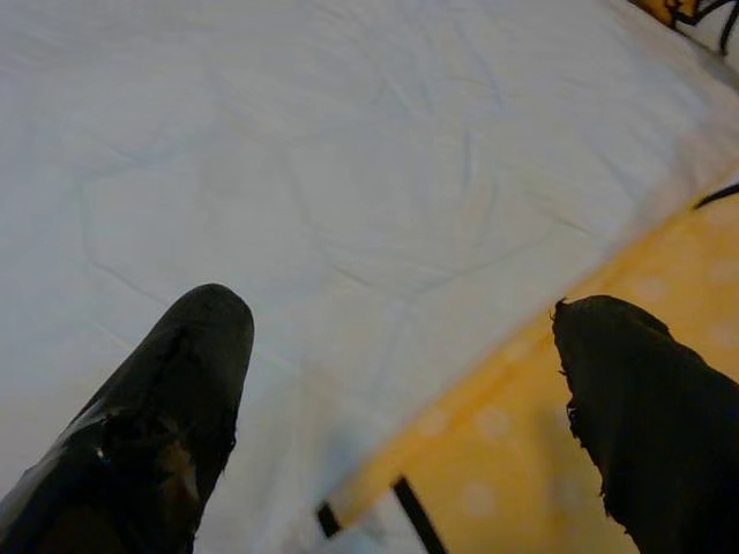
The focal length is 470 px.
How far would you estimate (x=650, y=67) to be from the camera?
28.8 centimetres

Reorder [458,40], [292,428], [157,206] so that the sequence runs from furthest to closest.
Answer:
[458,40] > [157,206] > [292,428]

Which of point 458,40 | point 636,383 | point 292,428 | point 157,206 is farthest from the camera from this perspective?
point 458,40

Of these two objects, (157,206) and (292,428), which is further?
(157,206)

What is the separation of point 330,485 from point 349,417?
0.024 m

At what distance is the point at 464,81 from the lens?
0.281 m

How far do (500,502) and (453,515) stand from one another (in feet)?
0.050

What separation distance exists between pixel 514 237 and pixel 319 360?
105mm

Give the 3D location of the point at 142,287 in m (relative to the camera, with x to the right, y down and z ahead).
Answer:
(-0.100, 0.006, 0.205)

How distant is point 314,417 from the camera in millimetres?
176

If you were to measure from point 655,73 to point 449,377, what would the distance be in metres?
0.240

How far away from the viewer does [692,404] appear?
0.066 meters

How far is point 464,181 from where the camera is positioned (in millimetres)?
235

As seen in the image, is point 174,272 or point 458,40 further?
point 458,40

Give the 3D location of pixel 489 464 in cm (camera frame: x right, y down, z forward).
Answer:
(3.9, 6.3, 15.4)

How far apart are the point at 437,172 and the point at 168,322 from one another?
181 mm

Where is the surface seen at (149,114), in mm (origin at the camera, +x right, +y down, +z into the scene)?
(-126, -91, 265)

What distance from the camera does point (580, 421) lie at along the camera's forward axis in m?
0.089

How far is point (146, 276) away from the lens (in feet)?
0.682

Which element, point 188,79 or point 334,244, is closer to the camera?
point 334,244

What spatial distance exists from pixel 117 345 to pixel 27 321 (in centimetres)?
4.4

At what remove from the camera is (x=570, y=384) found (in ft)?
0.309

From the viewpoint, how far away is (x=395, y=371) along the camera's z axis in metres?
0.184
